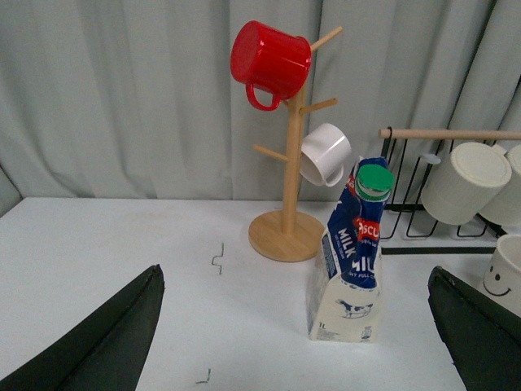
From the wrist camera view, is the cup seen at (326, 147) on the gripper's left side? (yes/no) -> No
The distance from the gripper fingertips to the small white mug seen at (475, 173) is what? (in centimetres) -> About 40.3 centimeters
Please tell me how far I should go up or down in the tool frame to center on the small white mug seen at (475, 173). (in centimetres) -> 10.3 centimeters down
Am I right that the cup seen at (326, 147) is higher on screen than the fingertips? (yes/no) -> Yes
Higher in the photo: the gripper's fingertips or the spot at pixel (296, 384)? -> The gripper's fingertips
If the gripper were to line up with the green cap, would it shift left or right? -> Right
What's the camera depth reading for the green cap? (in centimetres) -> About 26.7 centimeters
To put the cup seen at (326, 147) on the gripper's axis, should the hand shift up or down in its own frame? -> Down
